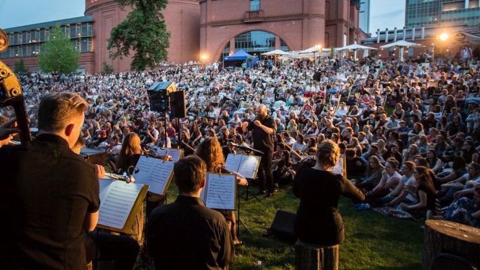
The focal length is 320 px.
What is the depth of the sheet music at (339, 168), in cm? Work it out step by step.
Endpoints: (344, 156), (344, 177)
Physical size ≈ 34.3 cm
Apparent size = 177 - 156 = 21 px
Distance from the camera = focal length · physical size / apparent size = 320 · 34.3 / 21 = 522.7 cm
